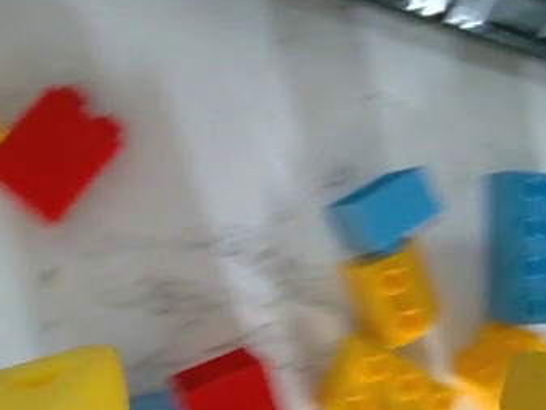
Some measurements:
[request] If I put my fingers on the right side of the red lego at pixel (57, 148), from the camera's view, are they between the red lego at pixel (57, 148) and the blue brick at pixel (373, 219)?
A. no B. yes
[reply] B
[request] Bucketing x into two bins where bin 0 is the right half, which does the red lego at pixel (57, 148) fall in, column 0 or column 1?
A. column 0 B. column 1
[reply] B
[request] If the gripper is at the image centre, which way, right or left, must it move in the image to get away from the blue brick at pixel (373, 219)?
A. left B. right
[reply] A
